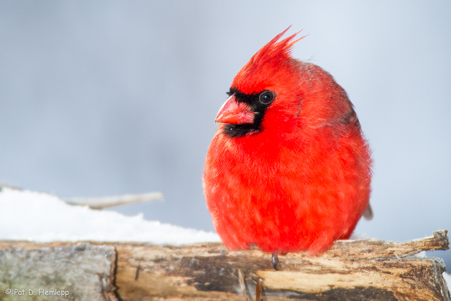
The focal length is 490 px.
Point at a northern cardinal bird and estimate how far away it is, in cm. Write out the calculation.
Location: (286, 157)
Edge pixels: (274, 267), (284, 30)
Apparent span = √((284 - 274)² + (267 - 30)²) = 237 px
Real span ≈ 14.5 cm
Depth = focal length · real span / apparent span = 490 · 14.5 / 237 = 30.0 cm
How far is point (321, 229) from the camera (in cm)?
29.2
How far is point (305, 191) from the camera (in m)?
0.286
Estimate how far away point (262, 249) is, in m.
0.312
